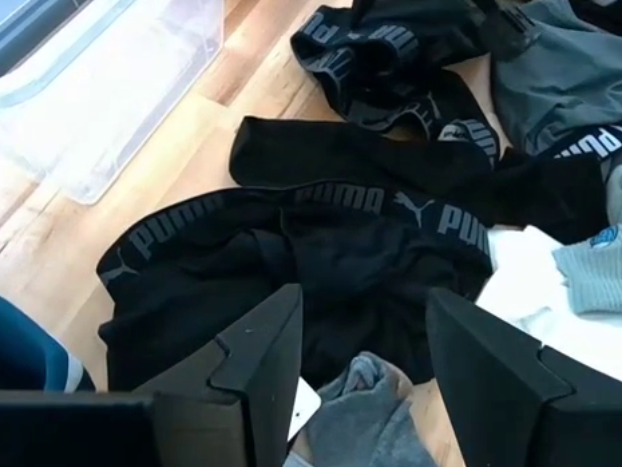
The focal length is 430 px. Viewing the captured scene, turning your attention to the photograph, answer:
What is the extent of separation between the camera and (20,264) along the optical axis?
325 mm

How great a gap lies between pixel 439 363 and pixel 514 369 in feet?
0.104

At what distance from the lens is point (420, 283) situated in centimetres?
31.9

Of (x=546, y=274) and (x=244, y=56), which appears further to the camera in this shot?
(x=244, y=56)

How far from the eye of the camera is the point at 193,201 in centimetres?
32.3

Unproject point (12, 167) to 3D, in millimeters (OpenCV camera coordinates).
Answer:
(-240, -53, 355)

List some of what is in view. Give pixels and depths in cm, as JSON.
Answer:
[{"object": "grey sock", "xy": [356, 394], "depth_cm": 28.8}]

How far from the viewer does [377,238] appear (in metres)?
0.329

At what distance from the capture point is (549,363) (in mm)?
65

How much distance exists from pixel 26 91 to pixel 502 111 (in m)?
0.402

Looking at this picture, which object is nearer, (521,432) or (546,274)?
(521,432)

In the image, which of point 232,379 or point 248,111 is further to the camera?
point 248,111

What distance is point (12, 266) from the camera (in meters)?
0.324

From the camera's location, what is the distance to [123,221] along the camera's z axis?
1.140 ft

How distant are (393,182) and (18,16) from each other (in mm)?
374

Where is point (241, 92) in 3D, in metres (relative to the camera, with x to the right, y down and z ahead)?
(-0.065, -0.133, 0.413)

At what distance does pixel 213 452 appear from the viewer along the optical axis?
0.047m

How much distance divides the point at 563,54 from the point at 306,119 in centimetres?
28.1
